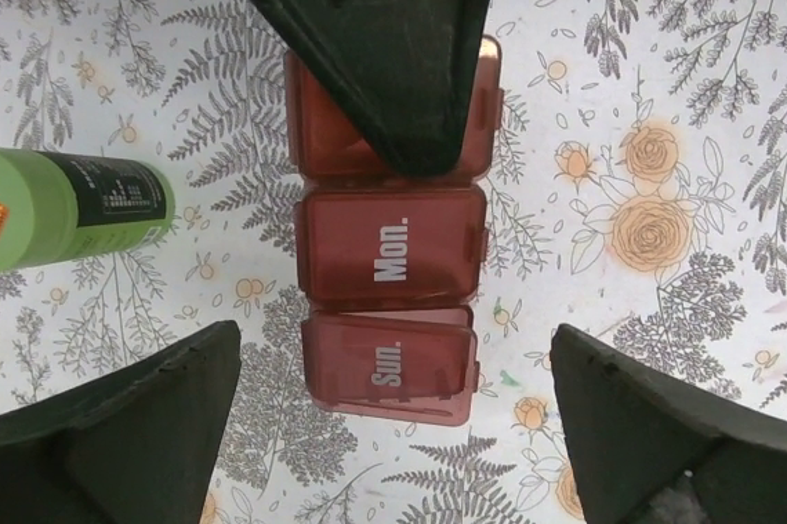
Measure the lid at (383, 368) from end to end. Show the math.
Real size ≈ 3.9 cm
Endpoints: (305, 368), (475, 368)
Size in pixels = 475 - 305 = 170 px
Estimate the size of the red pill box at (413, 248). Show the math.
Real size ≈ 4.0 cm
Endpoints: (298, 250), (485, 247)
Size in pixels = √((485 - 298)² + (250 - 247)²) = 187 px
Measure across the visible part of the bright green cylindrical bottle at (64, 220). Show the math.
Real size ≈ 4.6 cm
Endpoints: (64, 155), (64, 259)
Size in pixels = 259 - 155 = 104 px
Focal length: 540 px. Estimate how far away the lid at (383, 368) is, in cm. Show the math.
Distance from the camera = focal length × real size / size in pixels = 540 × 3.9 / 170 = 12.4 cm
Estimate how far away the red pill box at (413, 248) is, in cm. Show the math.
Distance from the camera = focal length × real size / size in pixels = 540 × 4.0 / 187 = 11.6 cm
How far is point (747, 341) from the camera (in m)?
0.28
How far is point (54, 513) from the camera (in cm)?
7.0
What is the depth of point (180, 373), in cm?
11.0
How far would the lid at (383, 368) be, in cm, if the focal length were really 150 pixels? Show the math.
Distance from the camera = focal length × real size / size in pixels = 150 × 3.9 / 170 = 3.4 cm
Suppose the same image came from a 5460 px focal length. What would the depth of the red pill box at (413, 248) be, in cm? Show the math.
Distance from the camera = focal length × real size / size in pixels = 5460 × 4.0 / 187 = 116.8 cm
